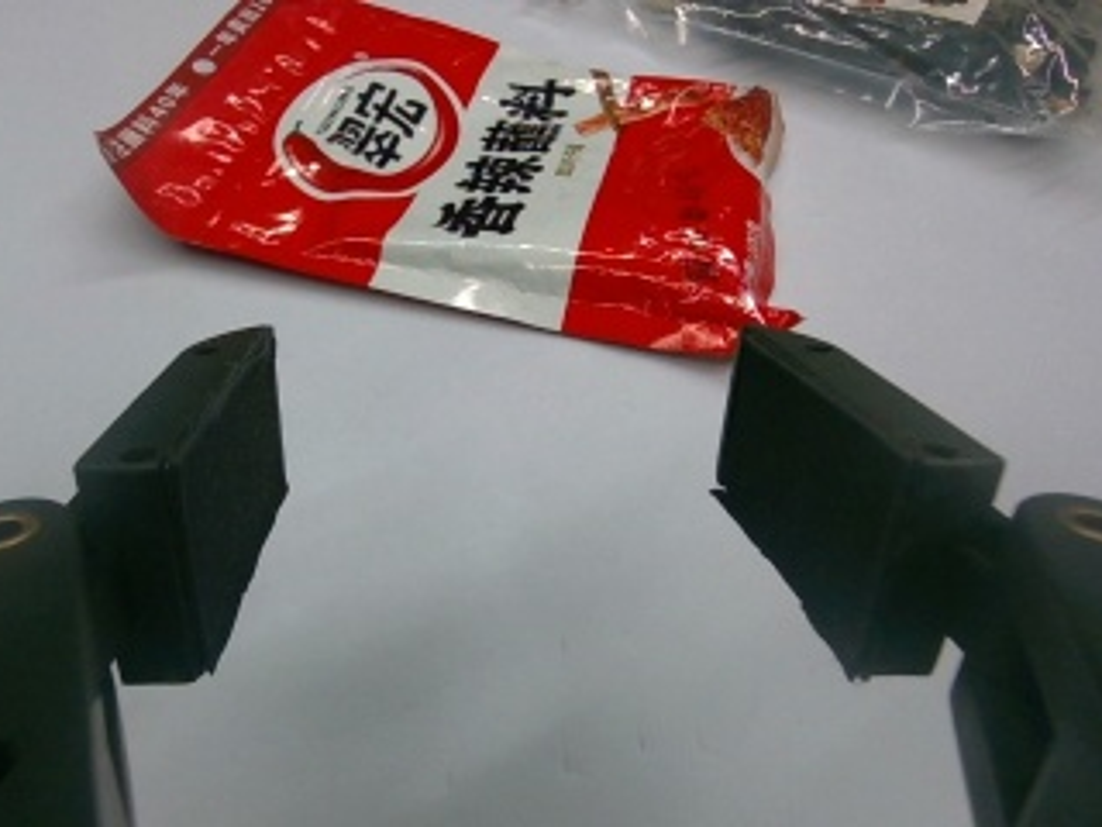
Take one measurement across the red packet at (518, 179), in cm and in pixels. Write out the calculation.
True size ≈ 21.3 cm
Edges: (145, 98), (771, 234)
Size in the image = √((771 − 145)² + (234 − 98)²) = 641 px
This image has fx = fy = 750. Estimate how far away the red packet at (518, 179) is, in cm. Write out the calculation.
Distance from the camera = focal length × true size / size in the image = 750 × 21.3 / 641 = 24.9 cm
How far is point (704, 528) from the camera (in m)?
0.179
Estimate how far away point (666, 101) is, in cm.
28.0
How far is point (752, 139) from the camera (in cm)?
25.2
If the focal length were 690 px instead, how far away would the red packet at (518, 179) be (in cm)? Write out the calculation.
Distance from the camera = focal length × true size / size in the image = 690 × 21.3 / 641 = 22.9 cm
